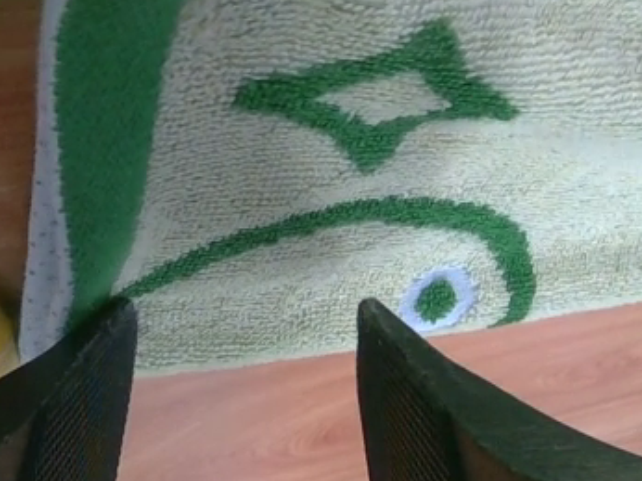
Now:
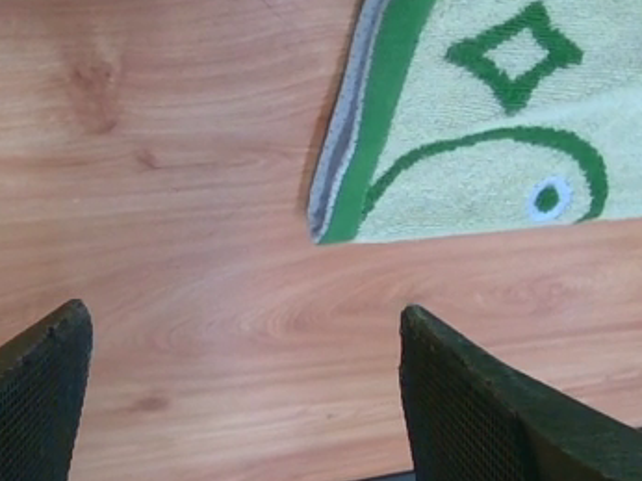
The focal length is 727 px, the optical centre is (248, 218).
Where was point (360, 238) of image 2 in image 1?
hidden
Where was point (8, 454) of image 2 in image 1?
on the gripper
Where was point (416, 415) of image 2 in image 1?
on the gripper
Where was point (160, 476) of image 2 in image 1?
out of view
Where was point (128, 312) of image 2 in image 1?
hidden
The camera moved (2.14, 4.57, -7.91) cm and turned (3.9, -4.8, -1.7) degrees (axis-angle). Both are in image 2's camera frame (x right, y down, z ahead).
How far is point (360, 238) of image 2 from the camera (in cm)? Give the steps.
In image 1: hidden, so can't triangulate
Estimated depth: about 26.3 cm
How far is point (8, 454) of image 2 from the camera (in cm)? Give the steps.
In image 1: it moves with the camera, so can't triangulate
Estimated depth: about 9.7 cm
